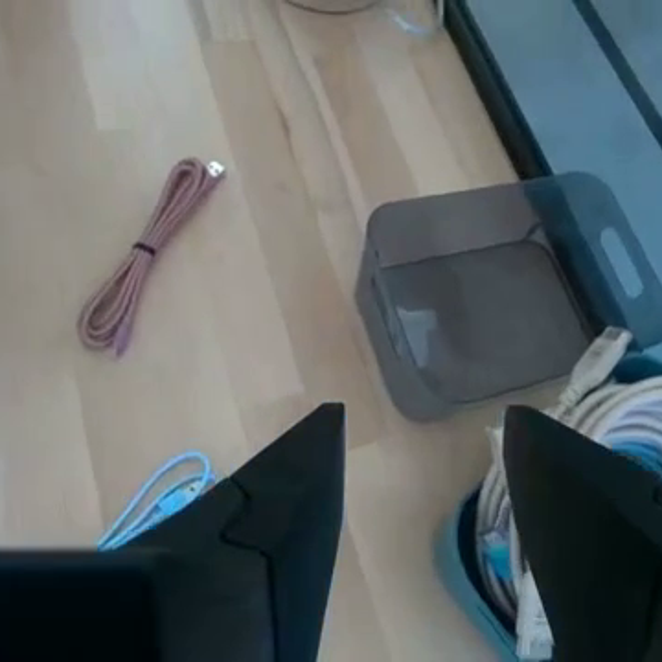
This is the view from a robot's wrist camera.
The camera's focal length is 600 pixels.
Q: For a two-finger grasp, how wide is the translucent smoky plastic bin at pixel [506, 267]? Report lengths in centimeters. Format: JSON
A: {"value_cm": 20.9}
